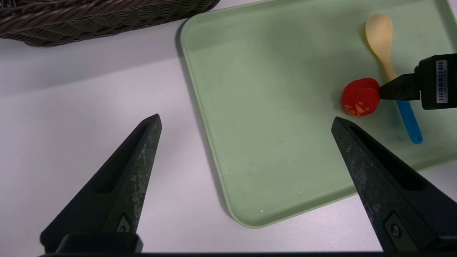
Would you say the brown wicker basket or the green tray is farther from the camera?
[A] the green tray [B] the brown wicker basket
A
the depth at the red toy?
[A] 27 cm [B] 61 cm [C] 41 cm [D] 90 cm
A
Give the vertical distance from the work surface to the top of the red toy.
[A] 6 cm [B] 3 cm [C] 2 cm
B
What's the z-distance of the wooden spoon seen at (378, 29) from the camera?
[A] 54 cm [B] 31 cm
B
